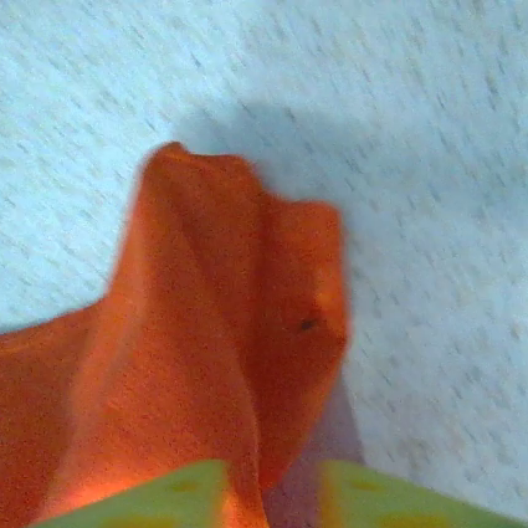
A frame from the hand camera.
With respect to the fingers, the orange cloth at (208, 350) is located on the left.
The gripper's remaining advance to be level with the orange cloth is 81 millimetres.
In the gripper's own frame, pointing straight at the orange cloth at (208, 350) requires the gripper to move down.
